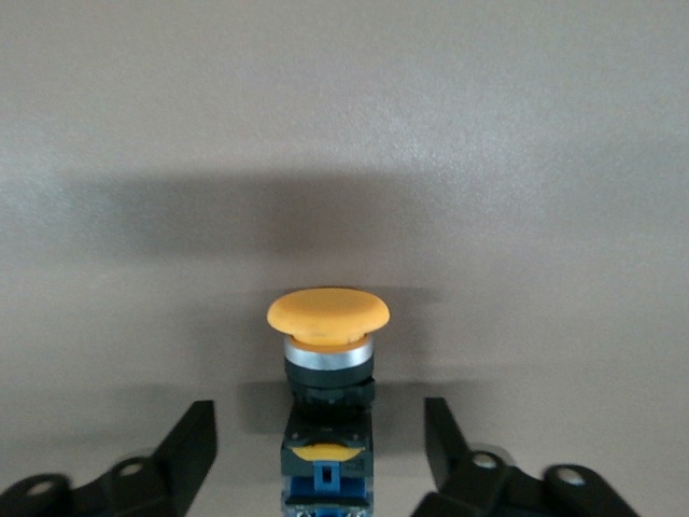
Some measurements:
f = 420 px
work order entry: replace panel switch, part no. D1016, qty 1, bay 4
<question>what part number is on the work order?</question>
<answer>the part number is D1016.</answer>
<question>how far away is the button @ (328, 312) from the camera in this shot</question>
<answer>The button @ (328, 312) is at a depth of 12.9cm.</answer>
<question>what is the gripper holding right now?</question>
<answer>nothing, the fingers are open</answer>
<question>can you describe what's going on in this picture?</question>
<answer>a push button switch with a yellow-orange mushroom-shaped cap sits near the bottom middle, in front of a plain grey surface. it has a silver ring, a dark body and a blue section lower down. two black gripper fingers show at the lower left and right, and soft shadows fall across the surface.</answer>
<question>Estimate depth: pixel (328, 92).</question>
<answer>From the viewpoint of this photo, pixel (328, 92) is 13.8cm away.</answer>
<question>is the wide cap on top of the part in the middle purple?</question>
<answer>no, it's yellow-orange</answer>
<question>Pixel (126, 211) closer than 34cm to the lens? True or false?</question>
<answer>true</answer>
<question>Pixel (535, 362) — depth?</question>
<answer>As far as I can tell, pixel (535, 362) is 15.3cm from the camera.</answer>
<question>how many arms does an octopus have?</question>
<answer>an octopus has eight arms.</answer>
